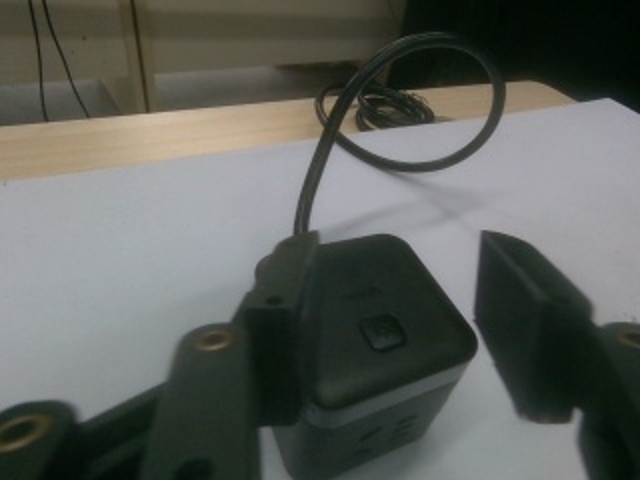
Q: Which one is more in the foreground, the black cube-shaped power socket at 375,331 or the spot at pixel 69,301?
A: black cube-shaped power socket at 375,331
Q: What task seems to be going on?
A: Reaching for a black power cube.
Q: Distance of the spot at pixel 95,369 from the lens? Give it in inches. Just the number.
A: 6.9
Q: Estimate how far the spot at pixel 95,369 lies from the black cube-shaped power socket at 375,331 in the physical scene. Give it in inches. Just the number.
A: 4.5
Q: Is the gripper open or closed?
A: It is open.
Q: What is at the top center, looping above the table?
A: It is a thick black cable.
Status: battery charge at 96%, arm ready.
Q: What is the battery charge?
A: The battery charge is 96%.
